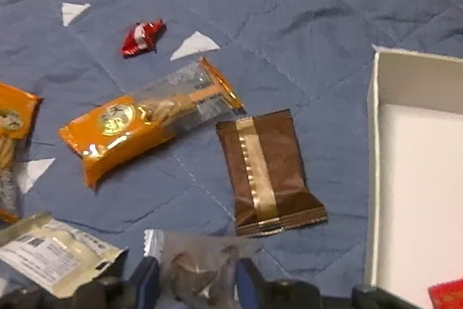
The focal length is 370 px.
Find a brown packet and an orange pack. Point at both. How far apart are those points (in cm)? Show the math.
Brown packet: at (274, 200), depth: about 21.8 cm
Orange pack: at (6, 117), depth: about 27.6 cm
Difference across the image: about 21.8 cm
Depth difference = 27.6 - 21.8 = 5.8 cm
Straight-line distance = sqrt(difference across the image^2 + depth difference^2) = sqrt(21.8^2 + 5.8^2) = 22.6 cm
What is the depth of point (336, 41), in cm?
28.0
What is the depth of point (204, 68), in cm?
27.5
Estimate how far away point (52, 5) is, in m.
0.38
